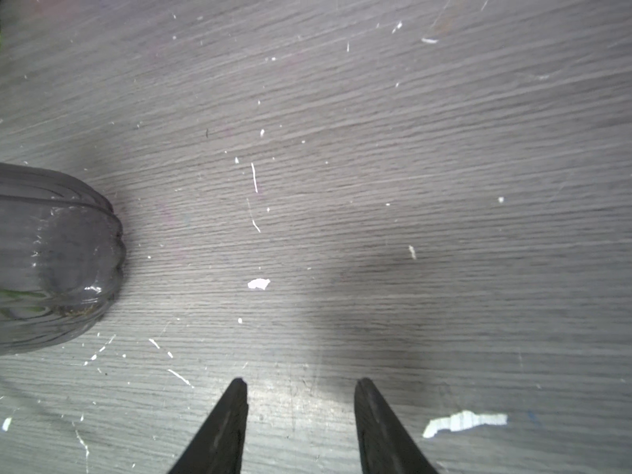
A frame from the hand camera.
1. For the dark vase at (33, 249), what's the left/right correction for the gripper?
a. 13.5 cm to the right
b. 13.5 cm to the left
b. 13.5 cm to the left
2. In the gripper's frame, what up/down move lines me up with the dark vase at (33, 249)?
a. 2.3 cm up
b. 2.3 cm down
a. 2.3 cm up
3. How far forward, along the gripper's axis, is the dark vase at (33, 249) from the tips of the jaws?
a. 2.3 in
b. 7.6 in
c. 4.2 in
a. 2.3 in
